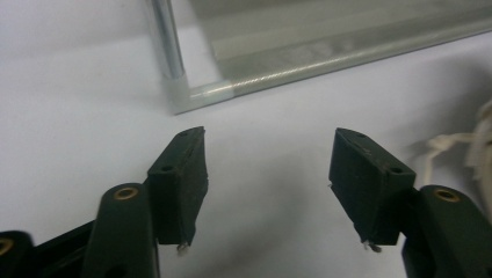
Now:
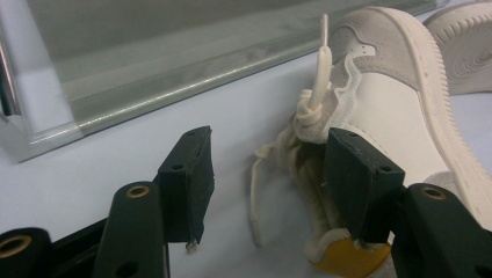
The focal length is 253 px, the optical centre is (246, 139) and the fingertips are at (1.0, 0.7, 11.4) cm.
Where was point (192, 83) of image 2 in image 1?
[341, 56]
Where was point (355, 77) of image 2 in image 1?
out of view
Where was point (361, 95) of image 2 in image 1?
out of view
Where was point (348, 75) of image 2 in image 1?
out of view
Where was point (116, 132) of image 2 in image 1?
[266, 97]
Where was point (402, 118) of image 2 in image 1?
out of view
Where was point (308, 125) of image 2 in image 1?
out of view
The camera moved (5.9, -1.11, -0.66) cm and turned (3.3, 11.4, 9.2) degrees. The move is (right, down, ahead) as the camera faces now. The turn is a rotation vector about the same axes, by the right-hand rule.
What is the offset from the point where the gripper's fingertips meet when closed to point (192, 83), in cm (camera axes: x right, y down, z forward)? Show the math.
Same point in image 1: (341, 56)
Lens distortion: small
Without the rotation = (341, 56) rotated by (-3.3, -11.4, -9.2) degrees = (274, 66)
Disparity in x = 274 - 192 = 82 px
Pixels from centre = 274 - 246 = 28 px
Depth = (focal length * move right - pixels from centre * move ahead) / disparity = (253 * 5.9 - 28 * (-0.66)) / 82 = (1492.7 - (-18.48)) / 82 = 1511.18 / 82 = 18.4 cm
Right of the camera = (x - centre x) * depth / focal length = (192 - 246) * 18.4 / 253 = -3.9 cm
Down from the camera = (y - centre y) * depth / focal length = (83 - 139) * 18.4 / 253 = -4.1 cm
Offset = (right, down, depth) - fingertips = (-3.9, -4.1, 18.4) - (1.0, 0.7, 11.4) = (-4.9, -4.8, 7.0) cm
Between the fingers? no
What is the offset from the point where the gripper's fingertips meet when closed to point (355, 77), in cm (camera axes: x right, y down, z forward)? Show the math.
Same point in image 1: out of view, so can't triangulate
Estimated depth ≈ 12.5 cm
Right of the camera = (x - centre x) * depth / focal length = (355 - 246) * 12.5 / 253 = 5.4 cm
Down from the camera = (y - centre y) * depth / focal length = (77 - 139) * 12.5 / 253 = -3.1 cm
Offset = (right, down, depth) - fingertips = (5.4, -3.1, 12.5) - (1.0, 0.7, 11.4) = (4.4, -3.8, 1.1) cm
Between the fingers? no
